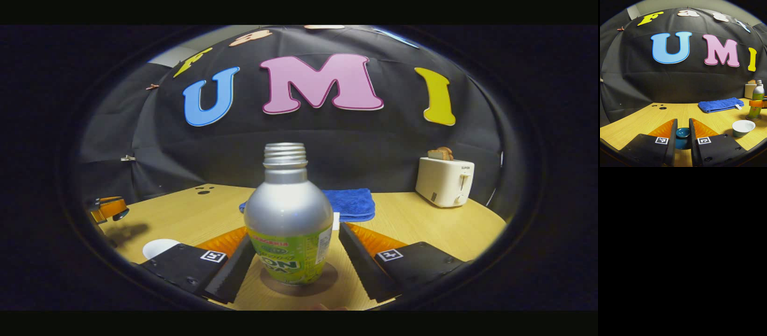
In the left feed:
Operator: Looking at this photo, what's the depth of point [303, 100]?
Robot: ~38.4 centimetres
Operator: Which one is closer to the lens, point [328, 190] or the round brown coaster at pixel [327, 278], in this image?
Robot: the round brown coaster at pixel [327, 278]
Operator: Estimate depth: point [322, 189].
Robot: ~47.2 centimetres
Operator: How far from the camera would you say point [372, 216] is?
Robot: ~28.7 centimetres
